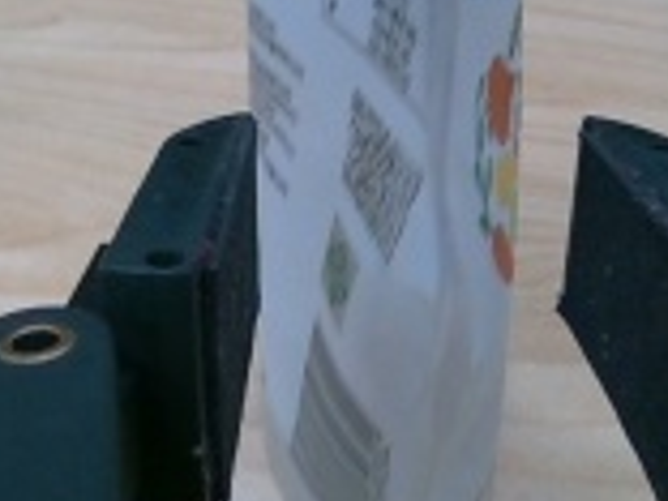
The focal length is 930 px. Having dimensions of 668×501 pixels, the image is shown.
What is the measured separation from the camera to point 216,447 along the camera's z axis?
0.265ft

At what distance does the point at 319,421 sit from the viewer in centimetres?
12.5

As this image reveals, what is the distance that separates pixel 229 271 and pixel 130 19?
0.837 feet

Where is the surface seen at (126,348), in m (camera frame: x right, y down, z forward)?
(-0.017, 0.008, 0.076)

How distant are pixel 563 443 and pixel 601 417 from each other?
0.011 meters

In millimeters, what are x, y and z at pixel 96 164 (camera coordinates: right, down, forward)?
(-64, -23, 252)

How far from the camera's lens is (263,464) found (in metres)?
0.178

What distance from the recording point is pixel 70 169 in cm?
25.0

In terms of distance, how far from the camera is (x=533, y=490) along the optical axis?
174mm

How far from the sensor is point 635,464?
6.97 inches

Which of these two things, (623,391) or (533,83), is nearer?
(623,391)

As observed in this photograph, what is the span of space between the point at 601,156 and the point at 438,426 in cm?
3.2

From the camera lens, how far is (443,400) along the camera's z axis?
91 millimetres

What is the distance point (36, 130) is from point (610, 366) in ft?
0.685

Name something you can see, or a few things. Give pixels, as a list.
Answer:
- white pouch (391, 79)

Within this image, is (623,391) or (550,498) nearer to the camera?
(623,391)

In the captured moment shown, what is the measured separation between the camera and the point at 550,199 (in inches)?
9.38

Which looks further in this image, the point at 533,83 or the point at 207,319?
the point at 533,83
